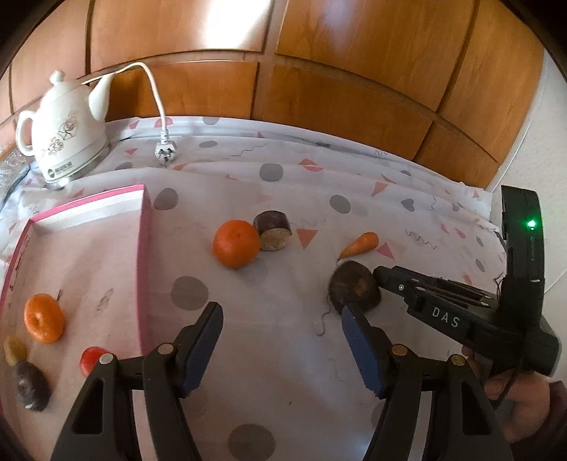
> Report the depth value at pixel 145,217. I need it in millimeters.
166 millimeters.
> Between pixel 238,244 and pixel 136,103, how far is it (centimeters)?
39.3 centimeters.
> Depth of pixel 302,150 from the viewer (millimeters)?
342 millimeters.
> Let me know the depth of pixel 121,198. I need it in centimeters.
17.8 centimeters.
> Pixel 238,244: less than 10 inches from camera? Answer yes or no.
Yes.
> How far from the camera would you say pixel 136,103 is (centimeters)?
28.4 centimeters.
